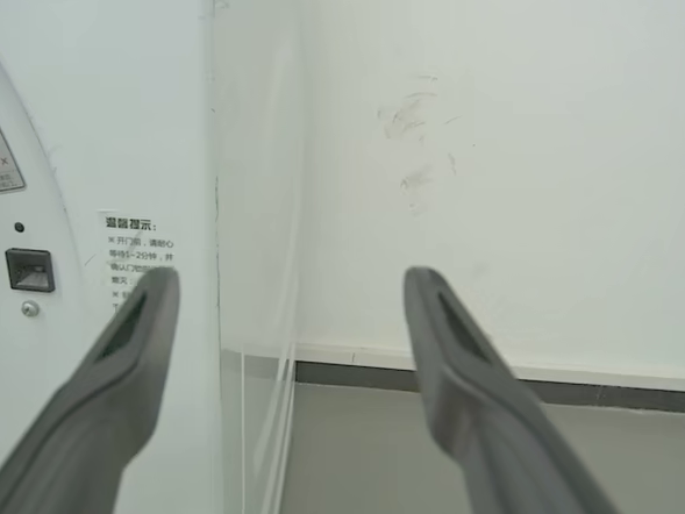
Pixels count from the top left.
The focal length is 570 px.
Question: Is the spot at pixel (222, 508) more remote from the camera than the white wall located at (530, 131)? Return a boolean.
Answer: false

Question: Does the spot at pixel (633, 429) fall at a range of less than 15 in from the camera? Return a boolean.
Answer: false

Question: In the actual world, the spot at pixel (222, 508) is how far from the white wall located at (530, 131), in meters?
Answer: ~0.70 m

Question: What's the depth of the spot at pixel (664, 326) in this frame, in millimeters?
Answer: I'd estimate 937 mm.

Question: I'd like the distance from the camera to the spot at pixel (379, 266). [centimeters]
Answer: I'd say 93 cm.

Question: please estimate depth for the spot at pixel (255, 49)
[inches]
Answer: It's 12 in away.

